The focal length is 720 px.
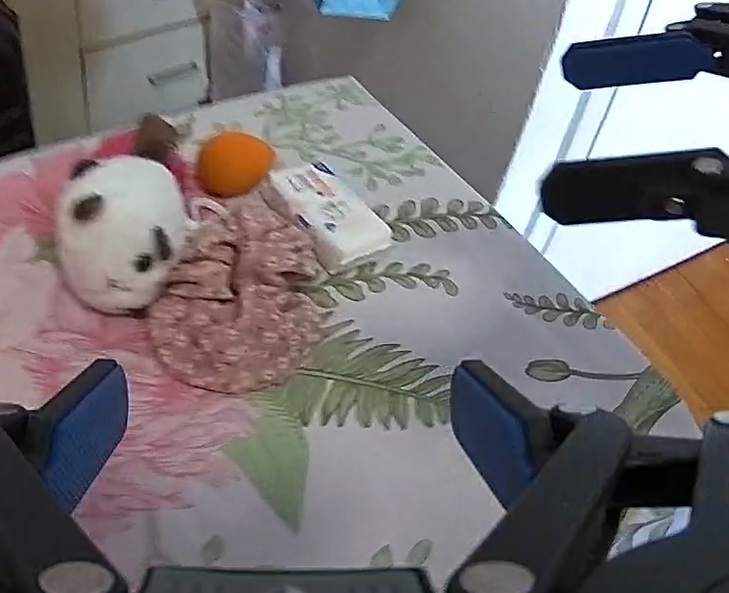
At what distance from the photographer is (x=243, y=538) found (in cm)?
31.0

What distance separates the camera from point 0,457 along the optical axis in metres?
0.082

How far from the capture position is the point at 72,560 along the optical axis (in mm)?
62

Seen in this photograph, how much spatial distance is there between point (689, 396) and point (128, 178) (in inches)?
47.56

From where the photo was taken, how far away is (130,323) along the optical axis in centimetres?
37.3

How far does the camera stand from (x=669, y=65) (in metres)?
0.238

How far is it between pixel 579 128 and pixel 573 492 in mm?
873

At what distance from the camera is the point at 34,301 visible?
36.7cm

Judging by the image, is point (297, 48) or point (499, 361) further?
point (297, 48)

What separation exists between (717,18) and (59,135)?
46.56 inches

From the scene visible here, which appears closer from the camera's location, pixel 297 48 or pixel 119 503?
pixel 119 503

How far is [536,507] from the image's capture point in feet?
0.260

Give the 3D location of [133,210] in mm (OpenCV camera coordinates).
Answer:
(-113, -41, 337)

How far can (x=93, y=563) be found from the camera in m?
0.062

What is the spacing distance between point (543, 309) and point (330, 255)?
138mm

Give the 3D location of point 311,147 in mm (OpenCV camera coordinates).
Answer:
(-37, -105, 501)

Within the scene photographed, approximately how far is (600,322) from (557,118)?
1.557 ft

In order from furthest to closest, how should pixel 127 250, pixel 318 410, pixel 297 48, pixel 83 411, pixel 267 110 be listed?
pixel 297 48 → pixel 267 110 → pixel 318 410 → pixel 127 250 → pixel 83 411

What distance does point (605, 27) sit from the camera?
76.0 cm

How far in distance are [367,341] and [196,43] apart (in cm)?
102.1

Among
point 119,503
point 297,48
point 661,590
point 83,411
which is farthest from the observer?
point 297,48

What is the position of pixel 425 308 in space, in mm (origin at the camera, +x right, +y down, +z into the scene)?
(36, 7, 422)

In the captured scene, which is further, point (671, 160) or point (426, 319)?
point (426, 319)
